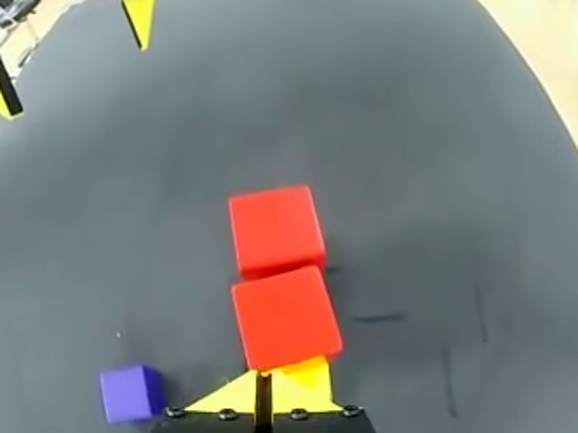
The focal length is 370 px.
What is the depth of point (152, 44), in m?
0.374
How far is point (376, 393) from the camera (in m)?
0.208
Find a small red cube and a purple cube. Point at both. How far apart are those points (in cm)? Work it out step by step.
Small red cube: pixel (284, 310), depth ≈ 11.6 cm
Purple cube: pixel (133, 393), depth ≈ 18.5 cm
Difference in the image plane ≈ 10.6 cm
Depth difference = 18.5 - 11.6 = 6.9 cm
Straight-line distance = √(difference in the image plane² + depth difference²) = √(10.6² + 6.9²) = 12.6 cm
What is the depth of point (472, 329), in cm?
22.1
